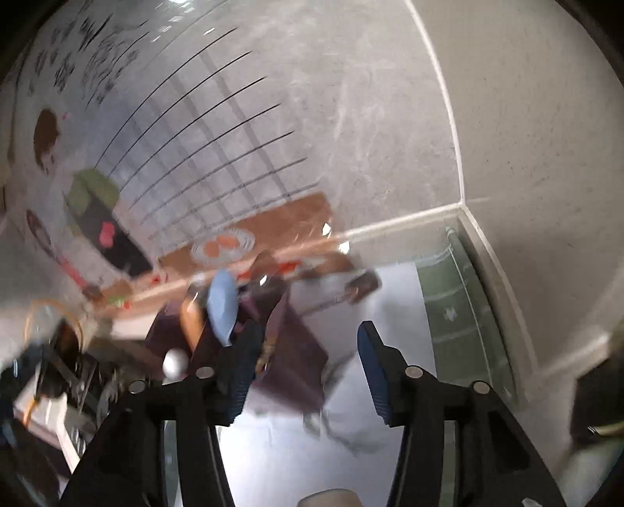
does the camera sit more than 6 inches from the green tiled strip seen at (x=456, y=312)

Yes.

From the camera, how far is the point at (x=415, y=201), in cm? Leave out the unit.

24.0

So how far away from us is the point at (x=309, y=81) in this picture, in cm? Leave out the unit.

16.7

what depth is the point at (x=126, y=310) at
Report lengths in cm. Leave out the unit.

51.0

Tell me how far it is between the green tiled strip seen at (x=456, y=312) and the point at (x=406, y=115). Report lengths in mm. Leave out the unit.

193

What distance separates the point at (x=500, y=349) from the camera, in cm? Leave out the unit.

12.8

